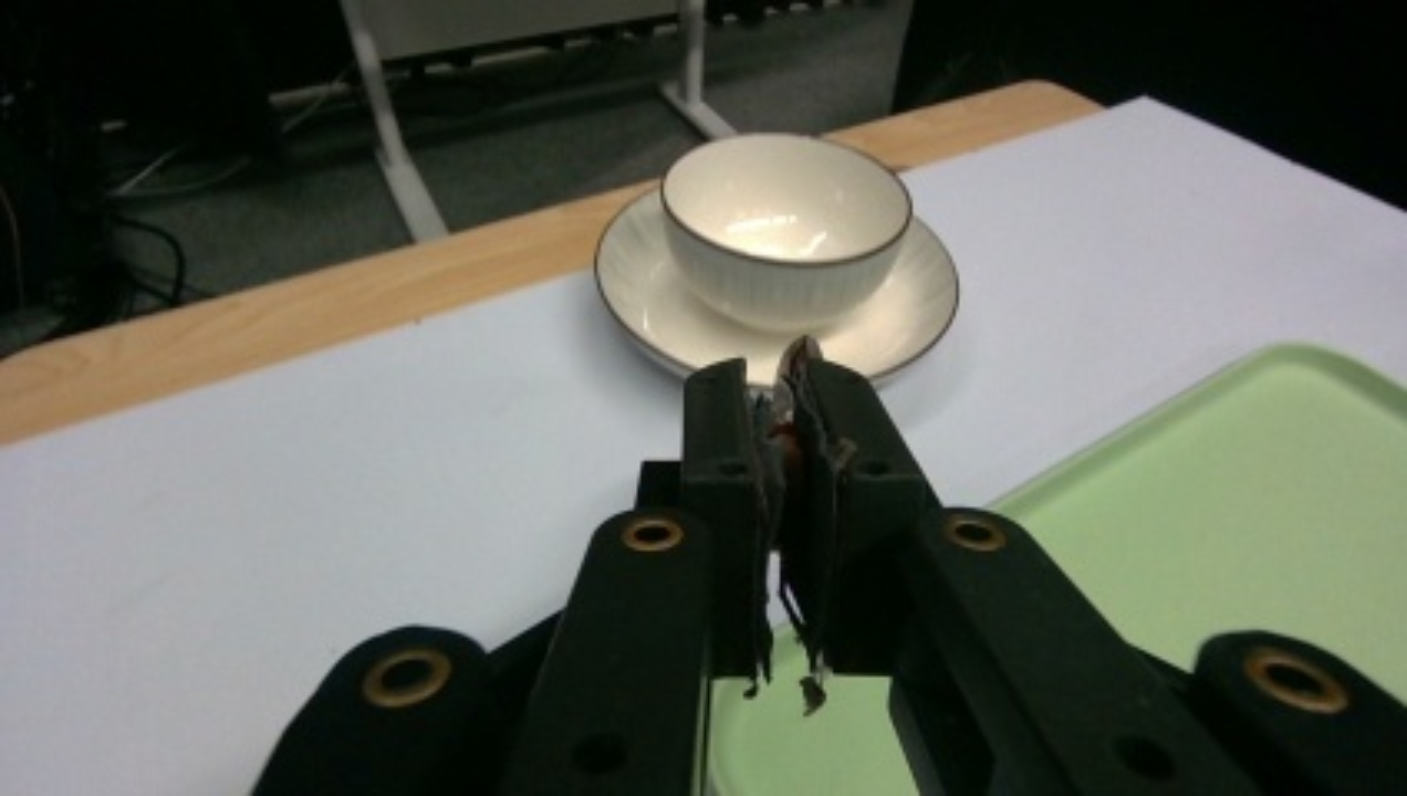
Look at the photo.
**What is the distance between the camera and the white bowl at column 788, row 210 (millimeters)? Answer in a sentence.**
The distance from the camera to the white bowl at column 788, row 210 is 375 mm.

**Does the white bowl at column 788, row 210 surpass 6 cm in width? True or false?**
True

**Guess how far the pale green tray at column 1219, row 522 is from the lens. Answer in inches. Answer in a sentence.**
The pale green tray at column 1219, row 522 is at a depth of 11.8 in.

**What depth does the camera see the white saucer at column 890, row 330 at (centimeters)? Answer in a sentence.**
The z-distance from the camera to the white saucer at column 890, row 330 is 35.8 cm.

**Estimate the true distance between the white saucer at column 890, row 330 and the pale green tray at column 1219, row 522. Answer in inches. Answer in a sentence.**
Going straight from the white saucer at column 890, row 330 to the pale green tray at column 1219, row 522 covers 6.3 in.

